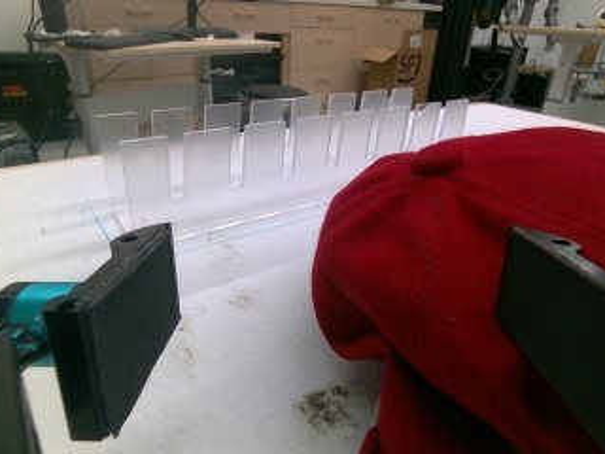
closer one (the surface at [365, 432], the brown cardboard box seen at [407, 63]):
The surface at [365, 432]
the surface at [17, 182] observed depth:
0.33 meters
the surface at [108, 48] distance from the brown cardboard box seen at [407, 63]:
2.11 meters
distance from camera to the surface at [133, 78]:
2.31 meters
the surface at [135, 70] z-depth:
2.29 meters
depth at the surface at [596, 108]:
2.37 meters
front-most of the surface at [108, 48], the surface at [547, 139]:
The surface at [547, 139]
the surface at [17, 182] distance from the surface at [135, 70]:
2.25 meters
